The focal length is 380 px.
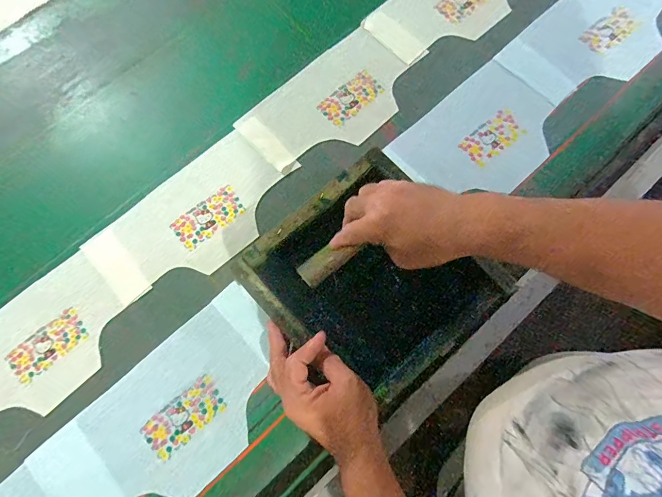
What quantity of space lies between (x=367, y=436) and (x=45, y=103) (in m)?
0.71

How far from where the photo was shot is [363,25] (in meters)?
0.61

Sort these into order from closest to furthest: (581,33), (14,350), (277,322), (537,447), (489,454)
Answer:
(537,447), (489,454), (277,322), (14,350), (581,33)

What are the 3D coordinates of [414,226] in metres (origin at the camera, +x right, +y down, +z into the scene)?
(0.079, -0.021, 0.361)

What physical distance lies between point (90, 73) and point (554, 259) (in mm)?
711

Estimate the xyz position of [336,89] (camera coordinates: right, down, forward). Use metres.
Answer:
(0.008, -0.246, 0.586)

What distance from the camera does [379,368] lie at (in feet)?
1.48

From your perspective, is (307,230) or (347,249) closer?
(347,249)

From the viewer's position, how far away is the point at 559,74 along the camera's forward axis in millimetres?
589

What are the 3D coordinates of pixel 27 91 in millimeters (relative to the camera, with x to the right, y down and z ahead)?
(-500, -259, 626)

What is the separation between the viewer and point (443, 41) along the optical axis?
1.969 ft

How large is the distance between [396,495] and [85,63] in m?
0.77

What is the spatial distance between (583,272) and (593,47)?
18.49 inches

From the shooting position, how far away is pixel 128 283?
0.51m

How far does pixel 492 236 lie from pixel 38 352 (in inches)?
22.38

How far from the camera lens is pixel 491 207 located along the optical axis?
35.5 centimetres

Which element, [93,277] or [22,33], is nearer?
[93,277]

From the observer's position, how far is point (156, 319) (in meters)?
0.51

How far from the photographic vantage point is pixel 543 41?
1.944 feet

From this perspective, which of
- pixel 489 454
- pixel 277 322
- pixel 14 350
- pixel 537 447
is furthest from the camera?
pixel 14 350

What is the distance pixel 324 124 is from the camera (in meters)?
0.57

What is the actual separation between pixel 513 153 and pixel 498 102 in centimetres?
8.3
